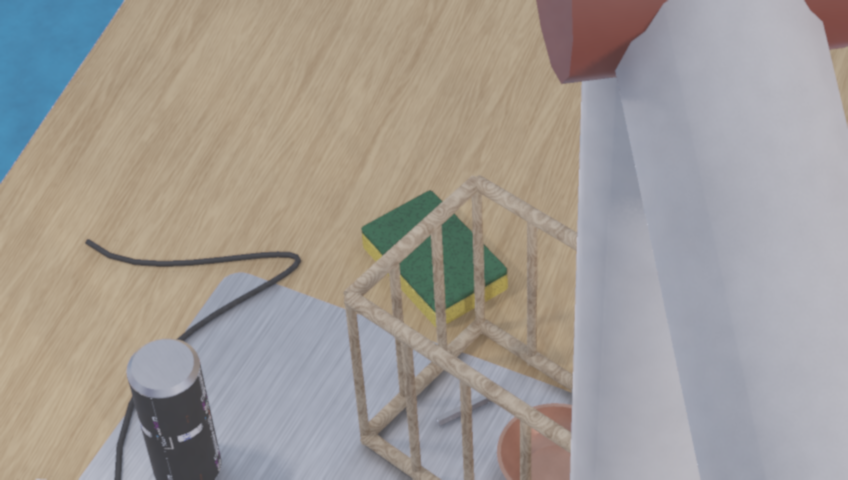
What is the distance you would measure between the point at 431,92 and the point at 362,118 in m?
0.069

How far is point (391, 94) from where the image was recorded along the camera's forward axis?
1694 mm

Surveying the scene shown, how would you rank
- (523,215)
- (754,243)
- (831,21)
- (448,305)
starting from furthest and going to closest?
1. (448,305)
2. (523,215)
3. (831,21)
4. (754,243)

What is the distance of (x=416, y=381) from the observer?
146.4 cm

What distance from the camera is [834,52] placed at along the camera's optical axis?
1706mm

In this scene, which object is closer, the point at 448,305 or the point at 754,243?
the point at 754,243

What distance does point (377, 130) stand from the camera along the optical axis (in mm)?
1665

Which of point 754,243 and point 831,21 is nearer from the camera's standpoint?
point 754,243

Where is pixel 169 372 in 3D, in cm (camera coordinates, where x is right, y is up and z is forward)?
(-18.2, -9.5, 132.9)

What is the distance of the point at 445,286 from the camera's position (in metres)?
1.510

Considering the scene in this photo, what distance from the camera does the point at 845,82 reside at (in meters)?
1.680

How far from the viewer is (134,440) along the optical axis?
1455 mm

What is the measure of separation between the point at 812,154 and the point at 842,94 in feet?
3.505

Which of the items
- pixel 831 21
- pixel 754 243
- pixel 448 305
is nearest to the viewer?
pixel 754 243

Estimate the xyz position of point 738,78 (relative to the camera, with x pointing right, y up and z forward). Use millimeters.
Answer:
(108, 55, 637)

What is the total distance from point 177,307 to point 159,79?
0.274 m

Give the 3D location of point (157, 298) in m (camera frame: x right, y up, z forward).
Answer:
(-0.222, -0.049, 1.548)

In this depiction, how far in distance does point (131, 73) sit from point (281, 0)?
16.5 cm

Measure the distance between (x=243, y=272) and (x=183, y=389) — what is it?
0.253m

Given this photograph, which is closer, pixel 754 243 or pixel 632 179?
pixel 754 243

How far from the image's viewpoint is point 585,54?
2.175ft

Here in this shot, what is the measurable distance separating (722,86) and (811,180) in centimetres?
4.4

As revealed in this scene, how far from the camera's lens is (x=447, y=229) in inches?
61.02
